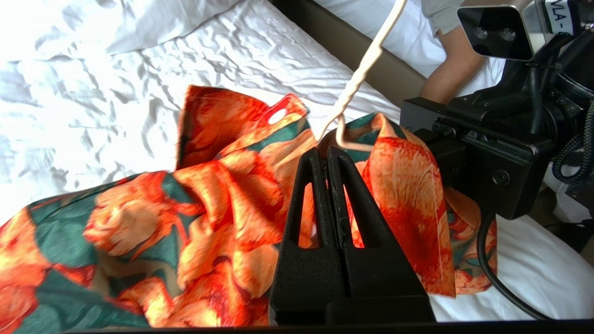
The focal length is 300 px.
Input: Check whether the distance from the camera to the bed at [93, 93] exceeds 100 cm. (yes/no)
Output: No.
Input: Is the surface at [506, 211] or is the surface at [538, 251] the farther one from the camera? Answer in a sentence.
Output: Of the surface at [506, 211] and the surface at [538, 251], the one with the larger depth is the surface at [538, 251].
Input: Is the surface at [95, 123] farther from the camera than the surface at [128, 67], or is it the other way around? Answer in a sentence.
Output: From the camera's viewpoint, the farther of the surface at [95, 123] and the surface at [128, 67] is the surface at [128, 67].
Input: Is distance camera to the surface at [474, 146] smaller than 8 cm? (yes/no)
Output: No.
